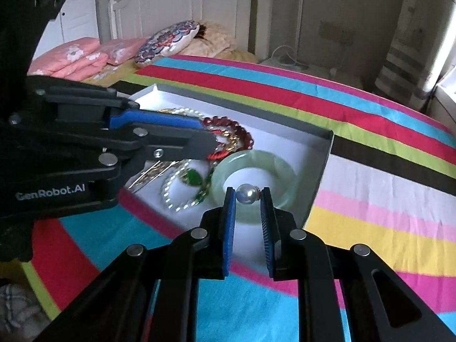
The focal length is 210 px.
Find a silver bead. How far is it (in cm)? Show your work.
Location: (247, 193)
Edges: (247, 204), (248, 183)
Size in the image = √((248 − 247)² + (204 − 183)²) = 21 px
Real size ≈ 1.3 cm
Distance = focal length × real size / size in the image = 210 × 1.3 / 21 = 13.0 cm
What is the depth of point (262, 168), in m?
0.212
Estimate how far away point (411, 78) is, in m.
0.547
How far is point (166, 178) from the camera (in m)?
0.199
